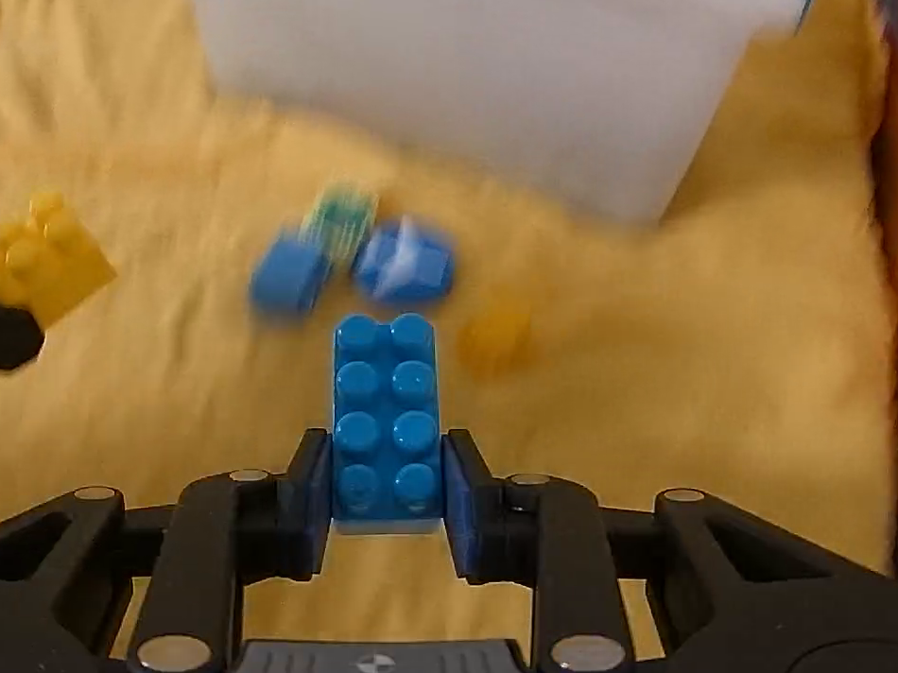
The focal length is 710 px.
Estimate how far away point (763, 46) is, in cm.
33.9
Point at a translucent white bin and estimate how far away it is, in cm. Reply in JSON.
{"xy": [471, 25], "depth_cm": 24.6}
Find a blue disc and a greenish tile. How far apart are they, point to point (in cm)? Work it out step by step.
Blue disc: at (406, 261), depth ≈ 26.3 cm
Greenish tile: at (340, 213), depth ≈ 27.3 cm
Difference in the image plane ≈ 3.2 cm
Depth difference = 27.3 - 26.3 = 1.0 cm
Straight-line distance = √(difference in the image plane² + depth difference²) = √(3.2² + 1.0²) = 3.4 cm
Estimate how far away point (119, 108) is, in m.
0.333
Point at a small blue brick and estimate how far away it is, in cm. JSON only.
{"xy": [289, 276], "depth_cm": 25.0}
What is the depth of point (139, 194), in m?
0.289
